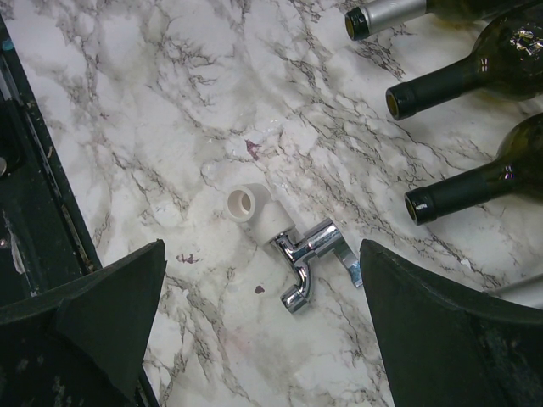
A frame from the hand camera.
How far apart are the surface at (165, 193) and the surface at (372, 200) in real space, point to point? Answer in mm. Roughly is fine. Just the number.
Answer: 220
How far apart are the surface at (282, 209) and the surface at (436, 96) in real space, point to point? Answer in mm. Roughly is fine. Just the number.
Answer: 163
How far apart are the surface at (490, 211) and the surface at (30, 391) in real space, point to point? Answer in mm. Roughly is fine. Just the number.
Answer: 334
What's the range from the camera to the surface at (490, 211)? Answer in mm. Roughly is fine. Just the number.
Answer: 294
the surface at (372, 200) further from lens than the surface at (165, 193)
Answer: No
